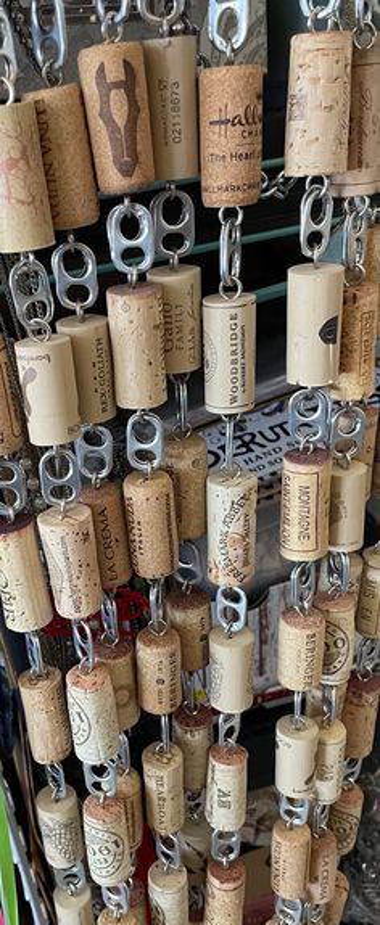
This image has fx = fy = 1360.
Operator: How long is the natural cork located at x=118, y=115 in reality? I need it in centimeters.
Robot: 4.4 centimeters
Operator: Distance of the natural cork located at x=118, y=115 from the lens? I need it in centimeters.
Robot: 39.5 centimeters
